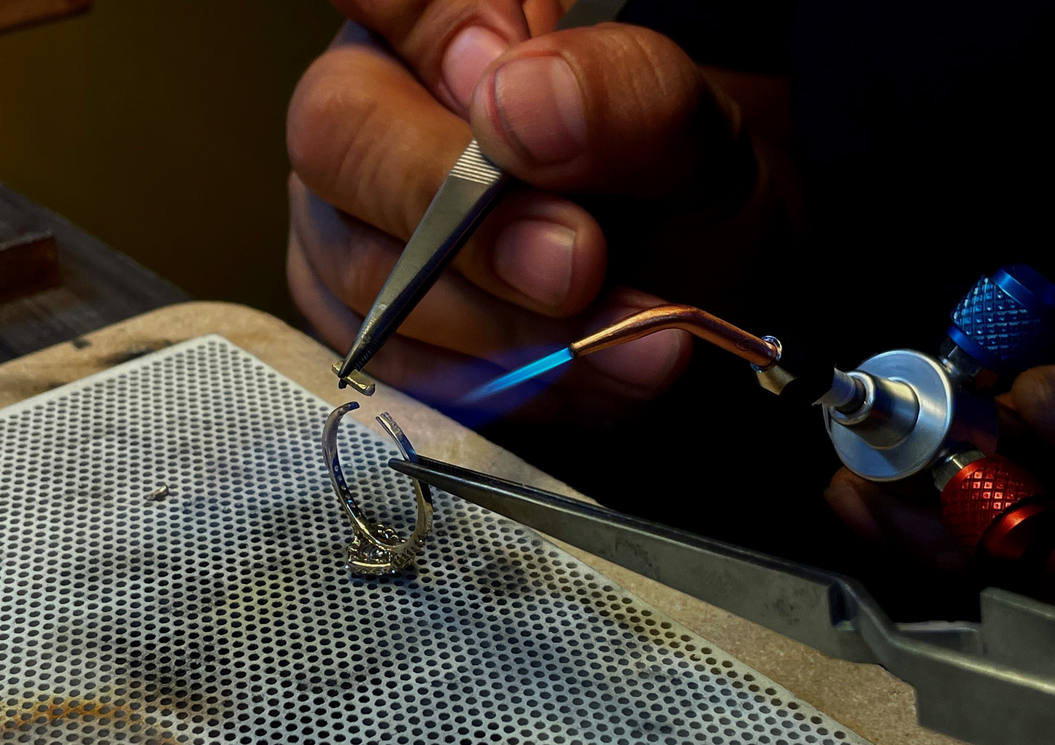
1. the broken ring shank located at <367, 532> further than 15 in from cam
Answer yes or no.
no
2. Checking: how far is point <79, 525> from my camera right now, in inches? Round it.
9 in or so.
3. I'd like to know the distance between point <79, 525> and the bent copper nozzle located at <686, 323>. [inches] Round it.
4 in or so.
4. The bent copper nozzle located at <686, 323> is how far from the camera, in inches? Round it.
That's 8 in.
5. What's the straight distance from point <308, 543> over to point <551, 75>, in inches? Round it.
Close to 3 in.
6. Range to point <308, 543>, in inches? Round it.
9 in.
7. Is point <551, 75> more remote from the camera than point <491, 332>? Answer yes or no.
no
